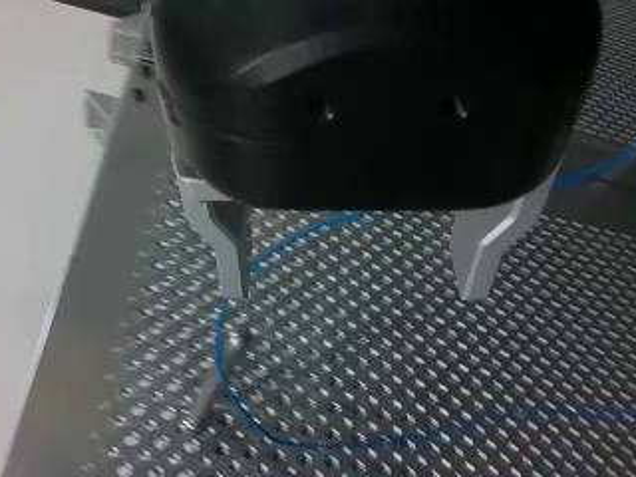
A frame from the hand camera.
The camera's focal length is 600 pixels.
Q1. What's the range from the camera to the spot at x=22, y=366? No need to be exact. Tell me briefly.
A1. It's about 42 centimetres away.

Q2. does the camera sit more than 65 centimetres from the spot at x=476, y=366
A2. no

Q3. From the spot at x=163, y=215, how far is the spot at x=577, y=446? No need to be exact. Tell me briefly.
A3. Close to 39 centimetres.

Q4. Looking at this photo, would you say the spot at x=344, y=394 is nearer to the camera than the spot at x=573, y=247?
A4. yes

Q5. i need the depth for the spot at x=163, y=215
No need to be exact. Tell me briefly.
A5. 49 centimetres.

